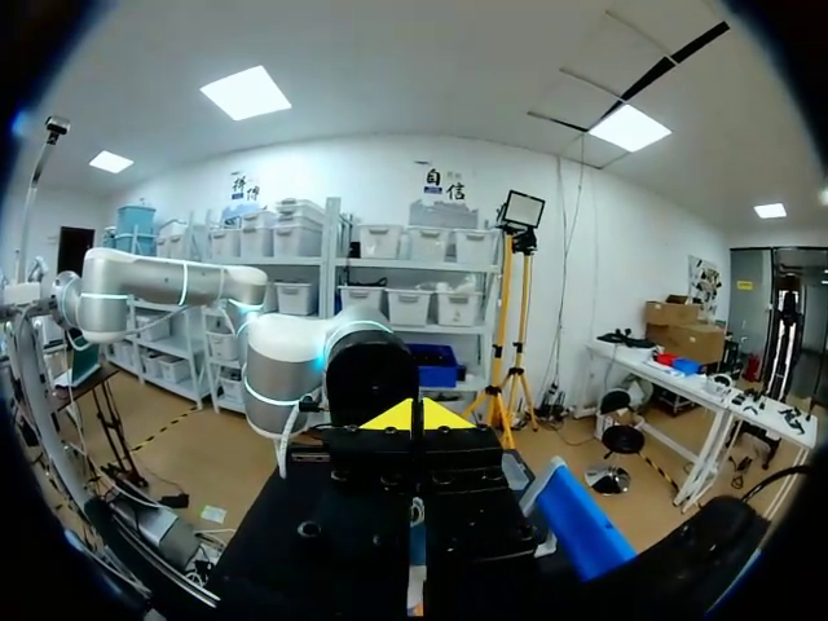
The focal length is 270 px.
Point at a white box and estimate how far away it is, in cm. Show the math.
Position in the image: (406, 303)
Endpoints: (390, 306), (427, 308)
Apparent size = sqrt((427 - 390)**2 + (308 - 306)**2) = 37 px
Real size ~ 23.8 cm
Distance from the camera = focal length * real size / apparent size = 270 * 23.8 / 37 = 173.7 cm
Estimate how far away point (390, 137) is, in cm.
222.1
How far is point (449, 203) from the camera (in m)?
2.27
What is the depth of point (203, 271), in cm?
46.9
